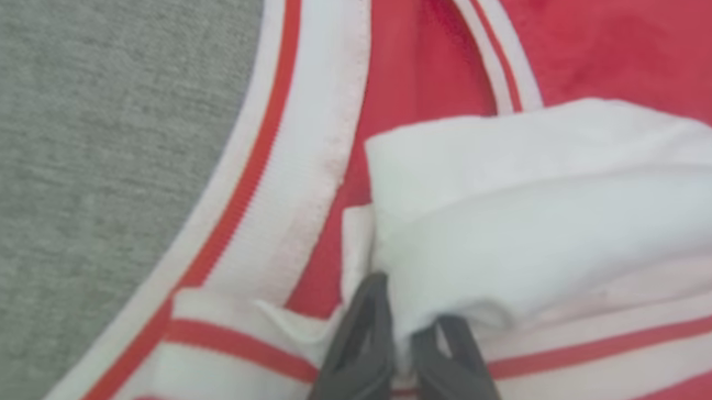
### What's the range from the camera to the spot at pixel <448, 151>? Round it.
4 in

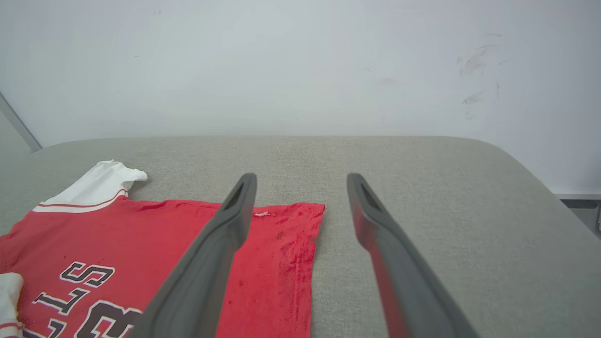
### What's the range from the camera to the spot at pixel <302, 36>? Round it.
21 in

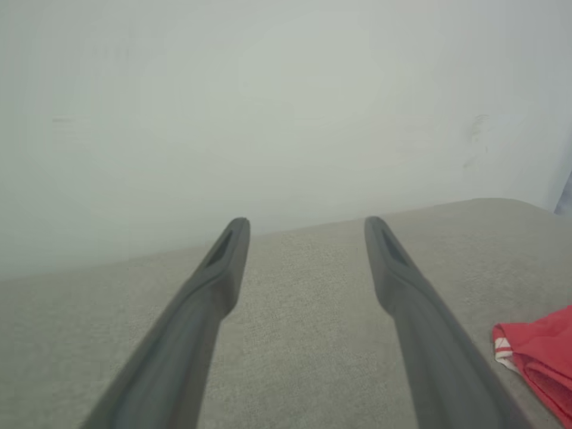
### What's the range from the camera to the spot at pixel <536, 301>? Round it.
11 in

